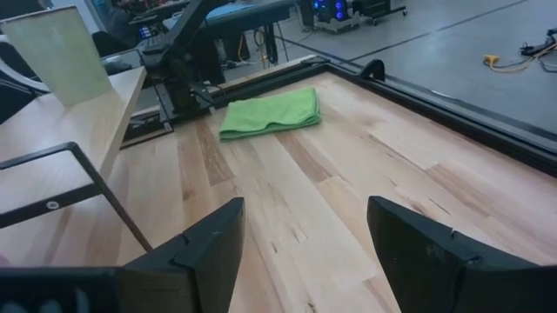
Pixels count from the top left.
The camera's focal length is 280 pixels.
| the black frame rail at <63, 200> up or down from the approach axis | Down. |
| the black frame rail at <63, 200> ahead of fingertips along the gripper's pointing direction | 3.6 inches. |
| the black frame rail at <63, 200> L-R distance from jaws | Left by 6.8 inches. |
